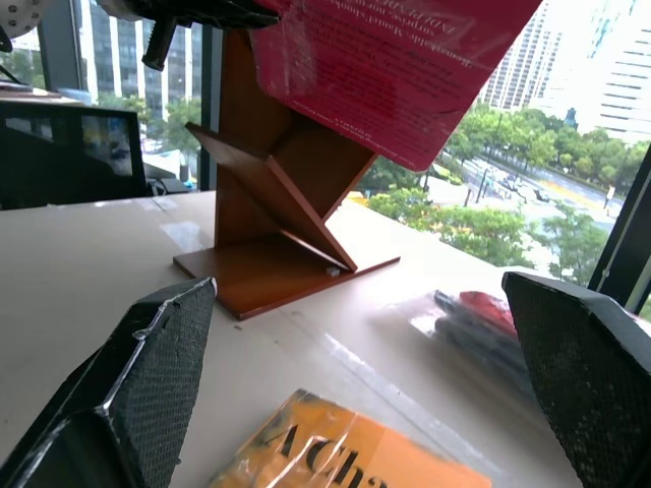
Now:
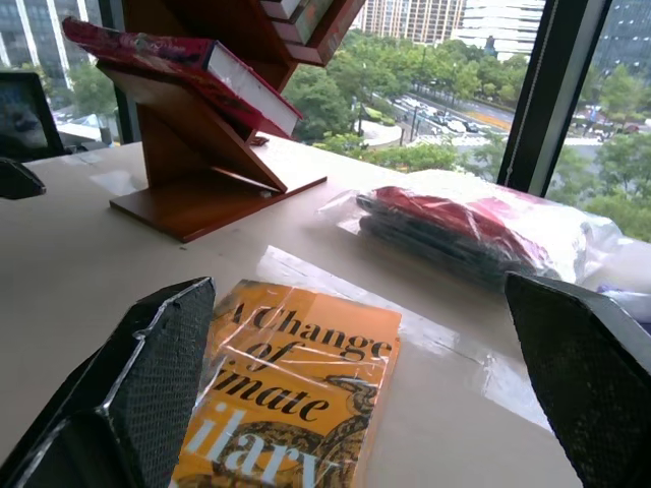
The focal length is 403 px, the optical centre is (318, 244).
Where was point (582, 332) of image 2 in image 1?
on the gripper
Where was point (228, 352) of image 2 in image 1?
out of view
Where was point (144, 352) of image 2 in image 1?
on the gripper
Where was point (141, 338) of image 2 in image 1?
on the gripper
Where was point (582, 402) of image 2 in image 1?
on the gripper
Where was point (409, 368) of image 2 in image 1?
out of view
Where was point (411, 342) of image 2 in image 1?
out of view
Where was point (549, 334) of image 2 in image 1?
on the gripper
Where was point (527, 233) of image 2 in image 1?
hidden
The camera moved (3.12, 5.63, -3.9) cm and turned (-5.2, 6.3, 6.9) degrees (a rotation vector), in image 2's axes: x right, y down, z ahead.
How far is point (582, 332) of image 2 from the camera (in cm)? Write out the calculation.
Same point in image 1: it moves with the camera, so can't triangulate
Estimated depth ≈ 7.2 cm
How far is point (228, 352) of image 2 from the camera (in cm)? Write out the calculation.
Same point in image 1: out of view, so can't triangulate
Estimated depth ≈ 28.5 cm
